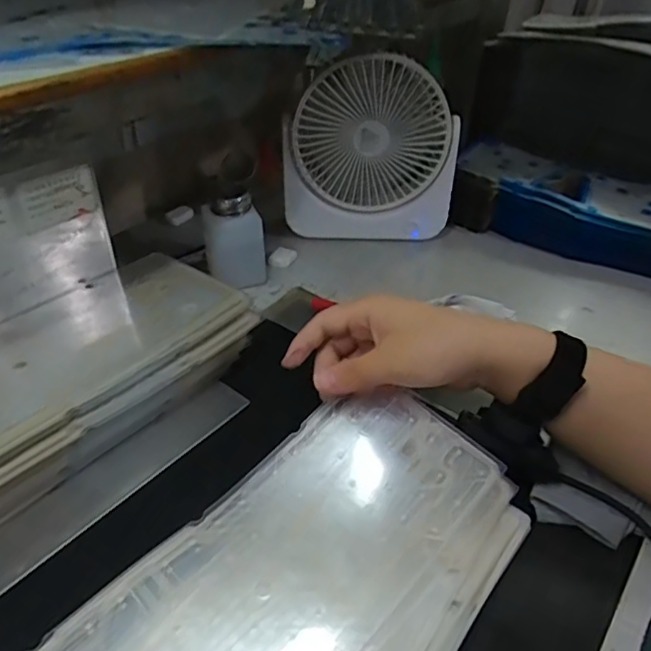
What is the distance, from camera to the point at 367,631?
294 mm

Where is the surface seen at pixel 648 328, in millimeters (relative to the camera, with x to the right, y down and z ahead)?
(331, 3, 563)

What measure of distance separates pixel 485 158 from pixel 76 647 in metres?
0.71

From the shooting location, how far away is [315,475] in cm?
36.5

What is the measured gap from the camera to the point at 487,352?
367 mm

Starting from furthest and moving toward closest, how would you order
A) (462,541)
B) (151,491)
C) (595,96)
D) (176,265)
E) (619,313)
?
(595,96) → (619,313) → (176,265) → (151,491) → (462,541)

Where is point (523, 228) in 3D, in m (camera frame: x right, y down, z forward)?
(0.241, -0.119, 0.669)

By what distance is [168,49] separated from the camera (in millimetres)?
335

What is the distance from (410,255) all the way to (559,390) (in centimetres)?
32.1

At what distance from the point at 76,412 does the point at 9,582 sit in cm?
10.6

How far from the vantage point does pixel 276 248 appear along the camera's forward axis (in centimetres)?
64.6

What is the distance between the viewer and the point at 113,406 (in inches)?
15.14

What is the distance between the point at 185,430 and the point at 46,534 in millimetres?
116

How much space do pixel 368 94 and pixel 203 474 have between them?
40.3 centimetres

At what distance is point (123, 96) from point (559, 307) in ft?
1.51

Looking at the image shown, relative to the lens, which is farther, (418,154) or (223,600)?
(418,154)

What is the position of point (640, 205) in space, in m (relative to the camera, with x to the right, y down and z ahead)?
(0.373, -0.141, 0.649)

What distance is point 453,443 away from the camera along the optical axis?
373 mm

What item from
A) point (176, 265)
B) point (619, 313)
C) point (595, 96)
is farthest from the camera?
point (595, 96)

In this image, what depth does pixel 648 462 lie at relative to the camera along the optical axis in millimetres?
360

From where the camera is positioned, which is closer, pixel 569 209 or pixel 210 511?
pixel 210 511

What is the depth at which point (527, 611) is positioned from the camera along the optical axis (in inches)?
12.86

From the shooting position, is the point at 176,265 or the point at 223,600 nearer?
the point at 223,600
